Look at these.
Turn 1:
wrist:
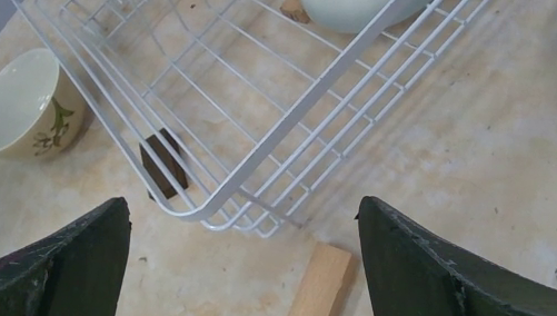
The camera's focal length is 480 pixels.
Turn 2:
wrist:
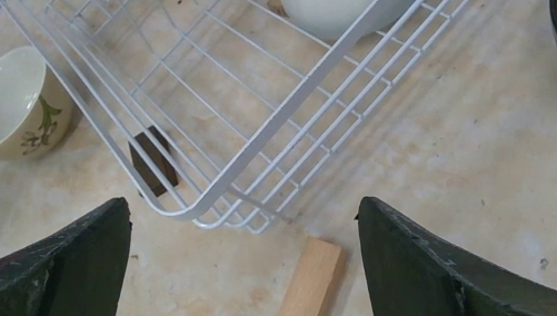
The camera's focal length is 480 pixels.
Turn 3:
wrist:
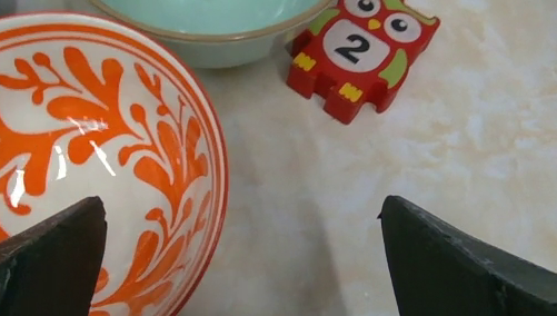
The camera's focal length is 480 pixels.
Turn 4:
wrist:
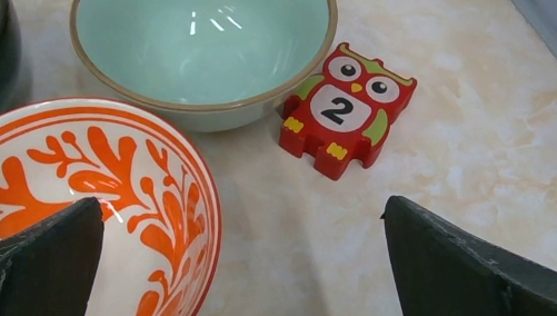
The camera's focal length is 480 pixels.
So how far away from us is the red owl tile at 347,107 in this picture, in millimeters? 245
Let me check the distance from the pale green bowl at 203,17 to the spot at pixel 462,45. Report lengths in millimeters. 161
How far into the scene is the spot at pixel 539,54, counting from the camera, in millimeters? 298
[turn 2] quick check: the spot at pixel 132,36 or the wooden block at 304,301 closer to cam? wooden block at 304,301
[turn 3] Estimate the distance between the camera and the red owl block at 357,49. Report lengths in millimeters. 222
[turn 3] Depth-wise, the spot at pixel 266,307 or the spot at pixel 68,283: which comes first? spot at pixel 68,283
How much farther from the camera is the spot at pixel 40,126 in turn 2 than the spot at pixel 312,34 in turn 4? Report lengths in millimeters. 207
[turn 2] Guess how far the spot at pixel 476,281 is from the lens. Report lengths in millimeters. 86
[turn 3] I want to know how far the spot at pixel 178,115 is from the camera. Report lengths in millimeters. 167
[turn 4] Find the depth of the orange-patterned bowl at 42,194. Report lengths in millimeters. 201
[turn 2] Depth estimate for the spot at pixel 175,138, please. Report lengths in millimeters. 412
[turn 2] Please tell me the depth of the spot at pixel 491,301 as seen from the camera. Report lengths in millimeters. 75
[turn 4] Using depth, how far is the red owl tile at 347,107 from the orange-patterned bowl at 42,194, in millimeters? 149
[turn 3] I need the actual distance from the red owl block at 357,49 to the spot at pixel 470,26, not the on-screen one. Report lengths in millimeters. 78
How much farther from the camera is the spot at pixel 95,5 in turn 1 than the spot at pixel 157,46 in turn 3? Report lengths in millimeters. 419
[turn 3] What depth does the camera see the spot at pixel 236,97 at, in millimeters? 227
